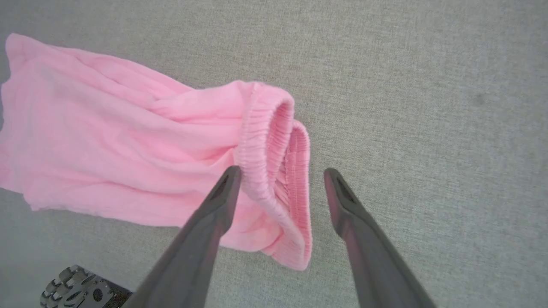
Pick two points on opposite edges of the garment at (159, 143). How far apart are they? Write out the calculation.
Actual span ≈ 12.7 cm
Edge pixels: (141, 224), (174, 80)
Span in the image = sqrt((174 - 141)^2 + (224 - 80)^2) = 148 px
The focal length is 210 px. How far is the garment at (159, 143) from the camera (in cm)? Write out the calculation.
Depth = focal length * actual span / span in the image = 210 * 12.7 / 148 = 18.0 cm
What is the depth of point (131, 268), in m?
0.193
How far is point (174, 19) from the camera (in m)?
0.189
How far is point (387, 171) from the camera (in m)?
0.145
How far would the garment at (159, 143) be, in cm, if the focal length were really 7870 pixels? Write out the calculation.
Depth = focal length * actual span / span in the image = 7870 * 12.7 / 148 = 675.3 cm
